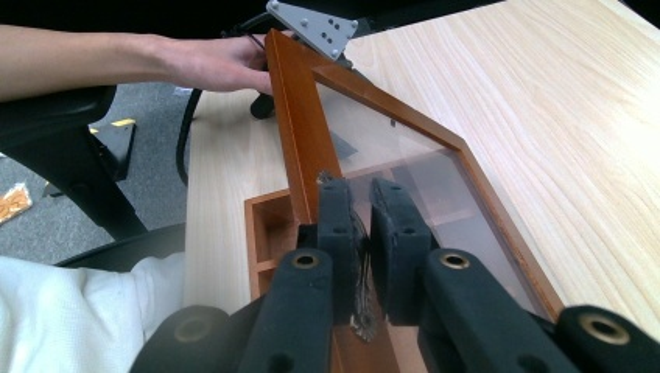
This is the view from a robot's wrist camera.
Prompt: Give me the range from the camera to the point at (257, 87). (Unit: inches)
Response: Roughly 12.5 inches from the viewpoint.

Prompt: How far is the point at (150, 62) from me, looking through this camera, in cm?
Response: The point at (150, 62) sits about 31.8 centimeters away.

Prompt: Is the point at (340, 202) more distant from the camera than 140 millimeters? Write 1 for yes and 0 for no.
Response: 0

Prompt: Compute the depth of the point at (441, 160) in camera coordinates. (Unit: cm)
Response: It's roughly 29.7 centimeters from the lens.

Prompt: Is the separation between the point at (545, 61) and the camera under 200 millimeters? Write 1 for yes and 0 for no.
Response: 0

